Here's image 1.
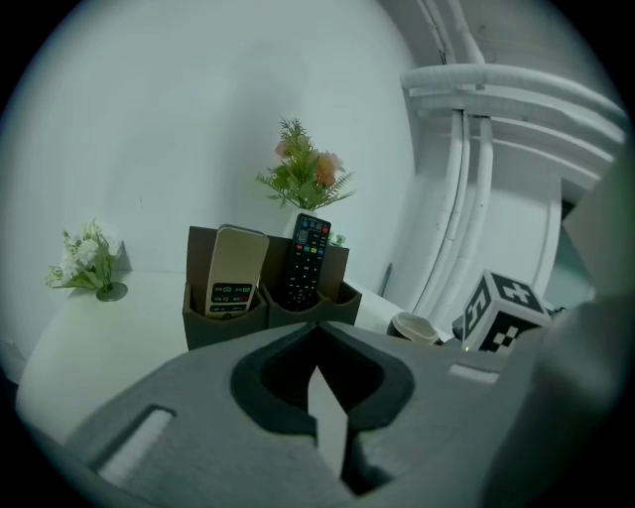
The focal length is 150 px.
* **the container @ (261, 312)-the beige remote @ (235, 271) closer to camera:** beige remote
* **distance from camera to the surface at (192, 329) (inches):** 3.9
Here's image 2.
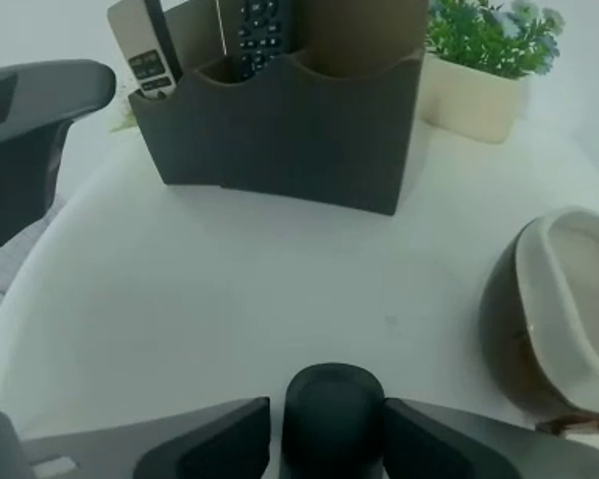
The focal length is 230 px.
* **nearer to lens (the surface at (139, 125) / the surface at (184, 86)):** surface at (184, 86)
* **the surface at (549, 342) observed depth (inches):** 1.8
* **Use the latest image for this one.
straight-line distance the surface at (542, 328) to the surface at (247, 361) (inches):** 5.2
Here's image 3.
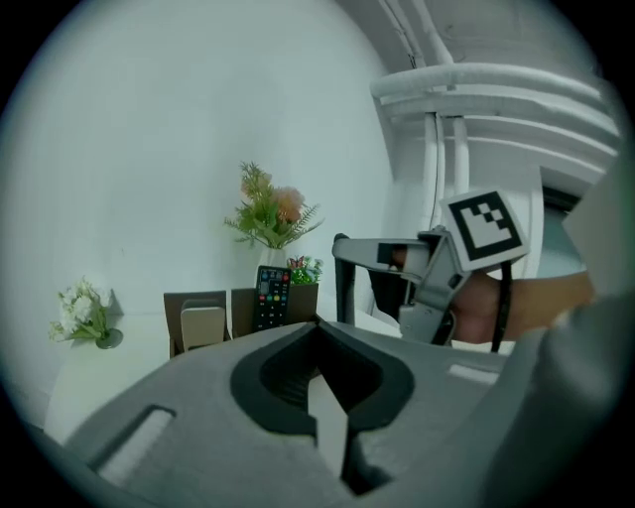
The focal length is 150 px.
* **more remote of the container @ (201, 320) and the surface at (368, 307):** surface at (368, 307)
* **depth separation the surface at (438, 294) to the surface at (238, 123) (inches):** 7.6
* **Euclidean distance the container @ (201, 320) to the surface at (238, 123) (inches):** 17.6
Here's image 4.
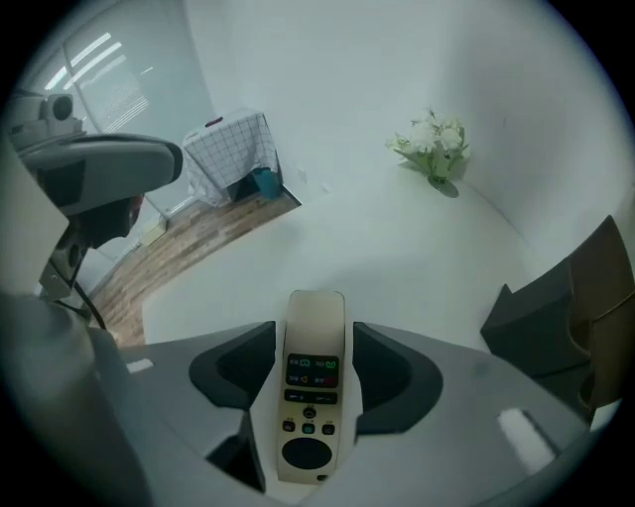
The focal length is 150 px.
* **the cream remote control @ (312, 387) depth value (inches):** 3.0
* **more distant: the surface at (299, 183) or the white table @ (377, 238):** surface at (299, 183)
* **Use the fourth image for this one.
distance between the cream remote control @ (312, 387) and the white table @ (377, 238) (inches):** 6.0
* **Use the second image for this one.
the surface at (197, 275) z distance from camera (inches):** 6.4
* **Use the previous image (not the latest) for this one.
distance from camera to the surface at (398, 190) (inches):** 41.4
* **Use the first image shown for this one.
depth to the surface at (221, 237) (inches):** 3.8
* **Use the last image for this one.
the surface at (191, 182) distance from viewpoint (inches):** 37.5
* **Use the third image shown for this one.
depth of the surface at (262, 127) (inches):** 13.2
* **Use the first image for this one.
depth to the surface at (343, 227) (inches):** 24.3
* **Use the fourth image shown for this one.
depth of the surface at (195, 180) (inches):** 37.8
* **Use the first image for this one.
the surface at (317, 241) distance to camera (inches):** 7.9
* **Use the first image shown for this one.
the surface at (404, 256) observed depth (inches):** 41.9
